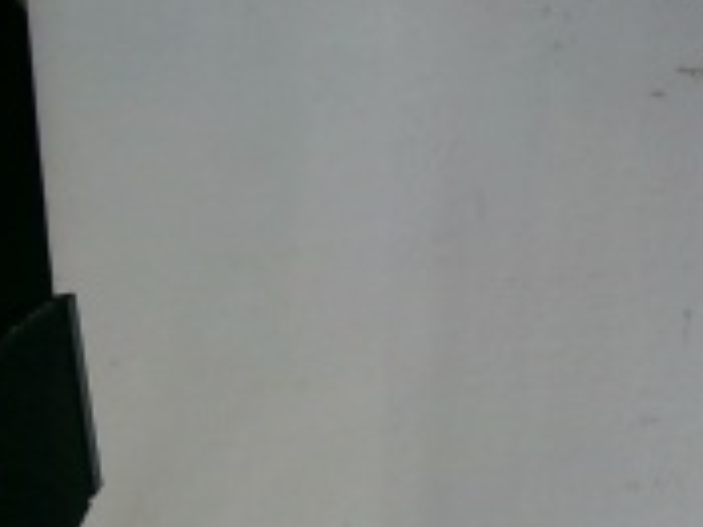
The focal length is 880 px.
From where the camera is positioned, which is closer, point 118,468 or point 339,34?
point 339,34

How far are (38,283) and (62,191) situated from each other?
0.499 ft

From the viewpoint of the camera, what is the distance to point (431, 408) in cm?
33.3

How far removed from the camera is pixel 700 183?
322 millimetres

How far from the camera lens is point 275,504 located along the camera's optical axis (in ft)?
1.11

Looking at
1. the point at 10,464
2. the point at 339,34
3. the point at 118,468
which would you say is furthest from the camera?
the point at 118,468

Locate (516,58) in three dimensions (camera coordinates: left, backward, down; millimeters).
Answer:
(-60, -314, -74)

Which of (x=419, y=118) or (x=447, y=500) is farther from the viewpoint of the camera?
(x=447, y=500)

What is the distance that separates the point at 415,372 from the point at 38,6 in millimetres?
187

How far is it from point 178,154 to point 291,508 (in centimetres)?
14.0

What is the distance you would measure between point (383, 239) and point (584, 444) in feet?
0.37

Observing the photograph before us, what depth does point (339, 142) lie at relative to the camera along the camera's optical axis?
0.32 metres

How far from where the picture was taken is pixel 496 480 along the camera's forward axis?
13.31 inches

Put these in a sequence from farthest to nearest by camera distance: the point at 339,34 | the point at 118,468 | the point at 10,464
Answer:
1. the point at 118,468
2. the point at 339,34
3. the point at 10,464

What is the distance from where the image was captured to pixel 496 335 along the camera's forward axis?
33.0cm

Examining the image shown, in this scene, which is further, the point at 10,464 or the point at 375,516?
the point at 375,516

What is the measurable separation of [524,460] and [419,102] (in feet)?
0.47

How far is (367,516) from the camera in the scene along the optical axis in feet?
1.11

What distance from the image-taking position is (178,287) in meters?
0.33

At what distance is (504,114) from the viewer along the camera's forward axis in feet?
1.04

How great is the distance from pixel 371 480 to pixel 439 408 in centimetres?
3.9

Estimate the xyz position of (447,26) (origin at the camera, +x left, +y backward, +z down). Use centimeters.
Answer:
(-3.5, -31.2, -8.5)

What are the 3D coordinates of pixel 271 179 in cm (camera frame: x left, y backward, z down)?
(2.8, -32.0, -3.1)
